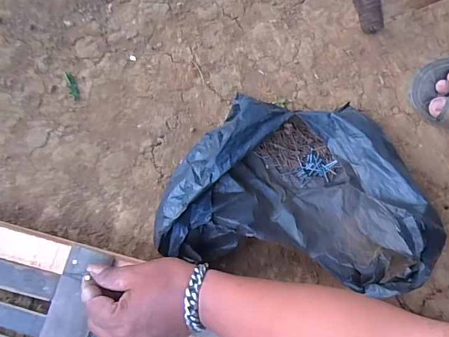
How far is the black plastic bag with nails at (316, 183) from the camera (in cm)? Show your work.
Endpoints: (165, 187), (445, 242)
Real span ~ 34.4 cm
Span in pixels = sqrt((445 - 165)**2 + (242 - 187)**2) = 285 px
Focal length ~ 370 px
Distance = focal length * real span / span in pixels = 370 * 34.4 / 285 = 44.7 cm
